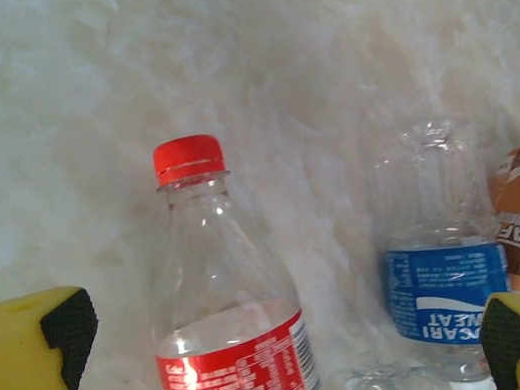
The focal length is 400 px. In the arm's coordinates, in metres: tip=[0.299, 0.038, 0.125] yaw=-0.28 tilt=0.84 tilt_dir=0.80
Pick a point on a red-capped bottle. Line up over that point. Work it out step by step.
Red-capped bottle: pixel (220, 304)
Going straight down, the gripper lands at: (199, 293)
Error right in the picture ≈ 0.007 m
Error up in the picture ≈ -0.003 m
Picture right, in the arm's axes = (cos(yaw), sin(yaw)) = (cos(-0.28), sin(-0.28)) = (0.961, -0.276)
Picture up, in the arm's axes = (-sin(yaw), cos(yaw)) = (0.276, 0.961)
Move = error right × picture right + error up × picture up = 0.007 × (0.961, -0.276) + (-0.003) × (0.276, 0.961) = (0.006, -0.005) m
New position = tip + move = (0.299, 0.038) + (0.006, -0.005) = (0.305, 0.033) m
Length of the move = √(0.006² + (-0.005)²) = 0.008 m
Lined up before moving (within 0.02 m)? 0.008 < 0.02, so yes
